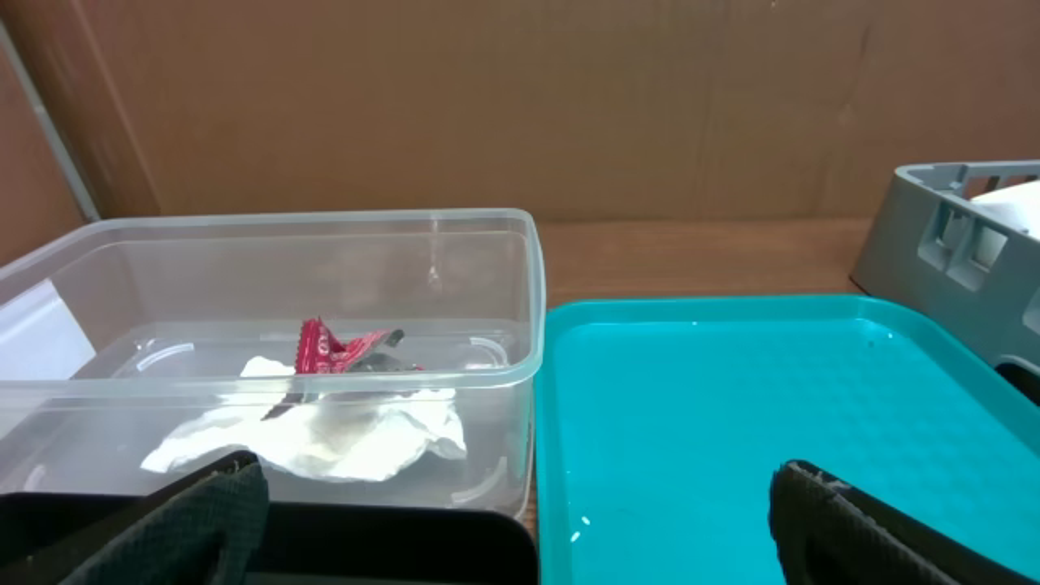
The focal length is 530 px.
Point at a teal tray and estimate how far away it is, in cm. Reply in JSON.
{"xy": [706, 389], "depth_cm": 35.8}
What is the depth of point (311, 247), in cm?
37.8
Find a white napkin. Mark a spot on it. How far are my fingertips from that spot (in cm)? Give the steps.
Where the fingertips would meet: pixel (517, 481), depth ≈ 9.5 cm
White napkin: pixel (330, 441), depth ≈ 27.3 cm
Ahead = object depth − fingertip depth = 27.3 − 9.5 = 17.8 cm
Right of the fingertips ≈ -9.9 cm
Down from the fingertips ≈ 4.3 cm
Straight-line distance = √(ahead² + right² + down²) = √(17.8² + (-9.9)² + 4.3²) = 20.8 cm
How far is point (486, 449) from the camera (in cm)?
26.0
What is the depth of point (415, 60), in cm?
52.9
